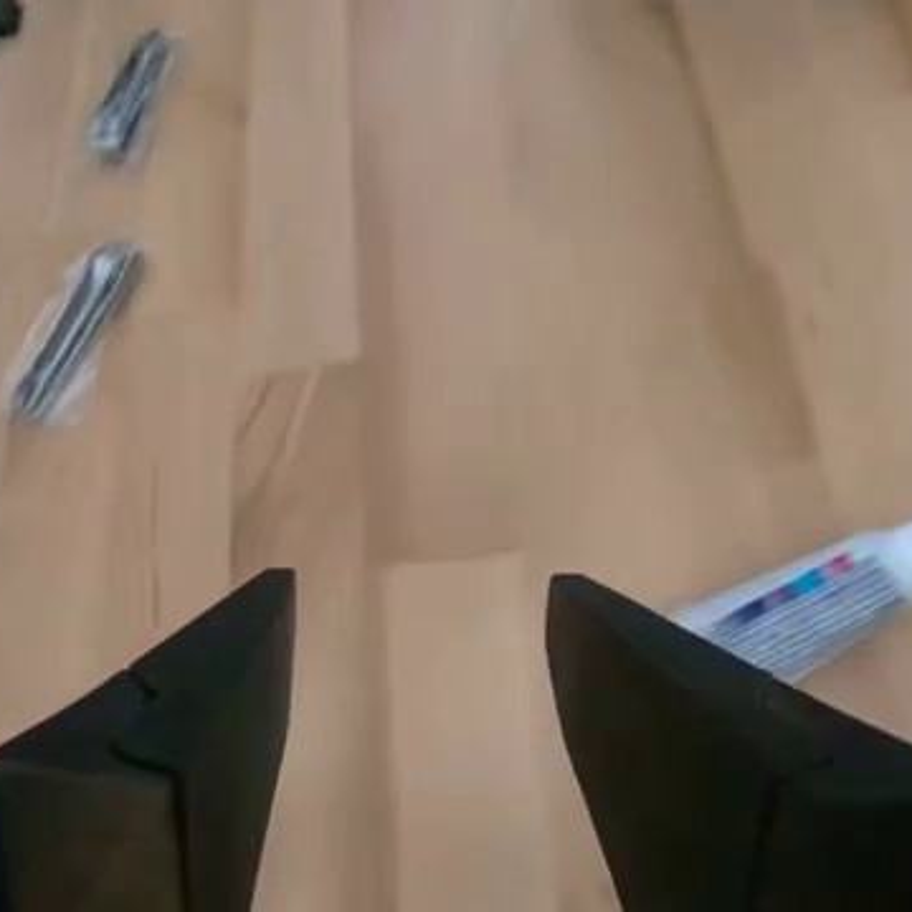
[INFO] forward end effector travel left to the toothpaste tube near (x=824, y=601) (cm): 8.8
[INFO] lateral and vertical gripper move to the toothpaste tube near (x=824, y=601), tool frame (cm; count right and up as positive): [+10.8, -5.2]
